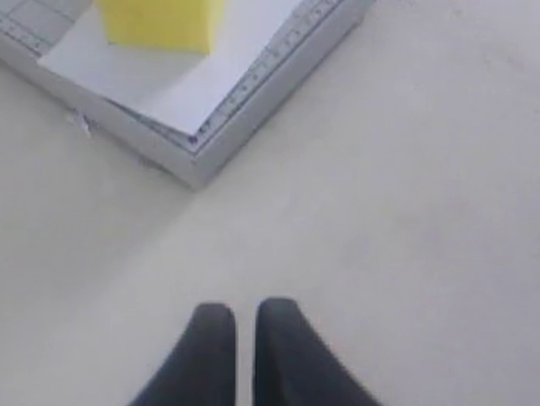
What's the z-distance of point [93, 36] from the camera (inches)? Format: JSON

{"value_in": 16.0}

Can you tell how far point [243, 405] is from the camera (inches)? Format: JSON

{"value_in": 4.5}

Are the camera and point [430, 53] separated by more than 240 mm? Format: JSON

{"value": true}

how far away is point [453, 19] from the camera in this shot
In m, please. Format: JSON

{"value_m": 0.448}

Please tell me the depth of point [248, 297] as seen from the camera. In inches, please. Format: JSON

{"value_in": 14.5}

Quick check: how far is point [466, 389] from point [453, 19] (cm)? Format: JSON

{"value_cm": 21.8}

